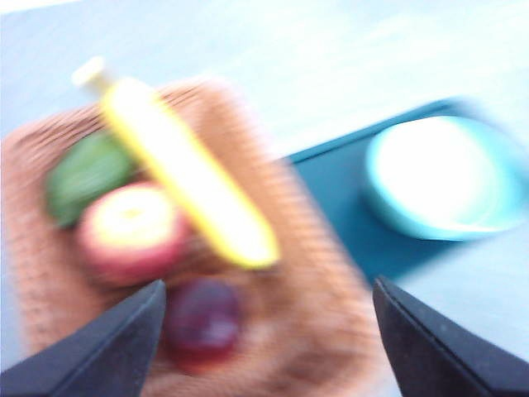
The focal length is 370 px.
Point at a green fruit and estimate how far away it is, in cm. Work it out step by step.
Pixel: (96, 165)
Edge pixels: (47, 204), (122, 147)
Apparent size = √((122 - 47)² + (204 - 147)²) = 94 px
Real size ≈ 7.2 cm
Depth = focal length · real size / apparent size = 370 · 7.2 / 94 = 28.3 cm
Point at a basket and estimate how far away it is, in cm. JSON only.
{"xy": [311, 341], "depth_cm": 28.0}
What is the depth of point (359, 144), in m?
0.429
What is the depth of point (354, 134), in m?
0.438
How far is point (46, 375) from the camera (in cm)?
7.3
